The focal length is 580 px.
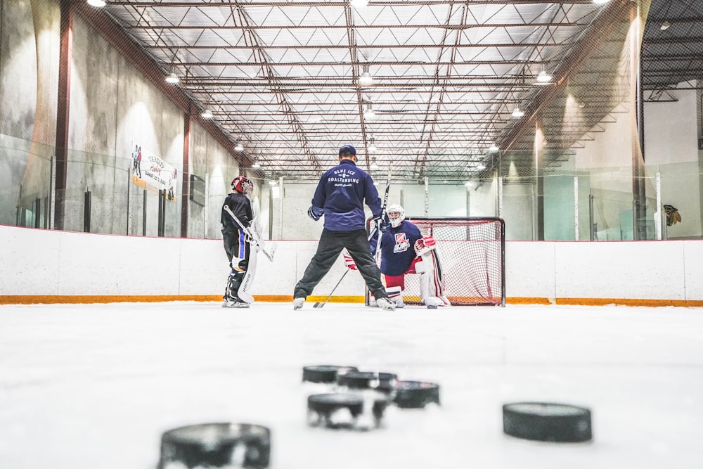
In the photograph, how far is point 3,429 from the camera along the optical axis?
109 centimetres

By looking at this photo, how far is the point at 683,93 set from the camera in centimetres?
1739

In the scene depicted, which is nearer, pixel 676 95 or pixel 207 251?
pixel 207 251

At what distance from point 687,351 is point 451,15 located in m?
11.5

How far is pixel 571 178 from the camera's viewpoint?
27.7 ft

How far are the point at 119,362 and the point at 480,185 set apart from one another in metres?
7.44

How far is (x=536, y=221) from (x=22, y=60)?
808cm

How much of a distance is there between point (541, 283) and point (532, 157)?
227 centimetres

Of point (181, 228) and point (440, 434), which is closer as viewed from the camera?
point (440, 434)

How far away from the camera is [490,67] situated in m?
15.8

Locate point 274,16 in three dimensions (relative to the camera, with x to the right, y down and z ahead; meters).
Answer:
(-1.67, -4.73, 12.58)

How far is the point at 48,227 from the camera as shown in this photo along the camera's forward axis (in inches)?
271

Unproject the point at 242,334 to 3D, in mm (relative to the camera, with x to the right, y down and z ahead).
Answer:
(-585, 538, 3121)

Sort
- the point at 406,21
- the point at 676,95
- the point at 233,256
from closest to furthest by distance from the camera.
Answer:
the point at 233,256 → the point at 406,21 → the point at 676,95

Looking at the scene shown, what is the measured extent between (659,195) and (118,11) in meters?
11.0

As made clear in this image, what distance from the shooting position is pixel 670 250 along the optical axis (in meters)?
7.71

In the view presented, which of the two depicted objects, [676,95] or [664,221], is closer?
[664,221]

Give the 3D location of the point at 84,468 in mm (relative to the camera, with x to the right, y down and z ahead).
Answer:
(-393, 345, 854)

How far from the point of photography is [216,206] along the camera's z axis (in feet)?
27.7

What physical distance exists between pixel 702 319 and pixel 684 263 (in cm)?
314

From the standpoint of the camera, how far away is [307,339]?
2861 millimetres

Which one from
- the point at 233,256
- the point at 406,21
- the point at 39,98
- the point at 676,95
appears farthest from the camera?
the point at 676,95

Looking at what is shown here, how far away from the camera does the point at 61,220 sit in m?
7.11
